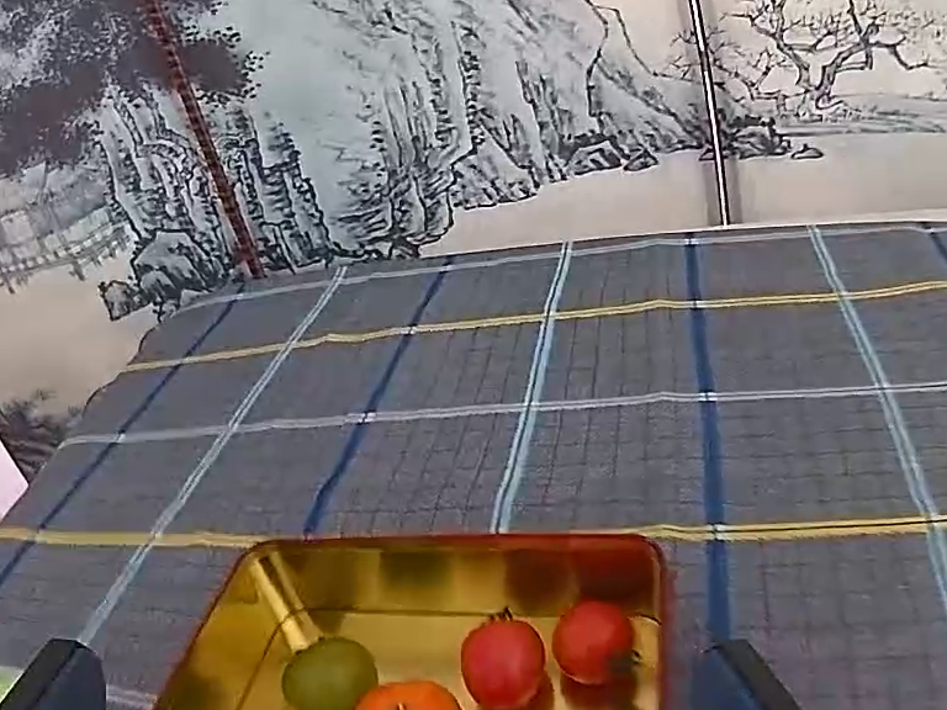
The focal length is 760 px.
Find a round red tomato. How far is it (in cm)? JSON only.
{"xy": [501, 656], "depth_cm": 26.7}
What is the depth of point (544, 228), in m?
0.729
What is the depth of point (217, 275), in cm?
80.3
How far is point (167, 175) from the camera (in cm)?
73.5
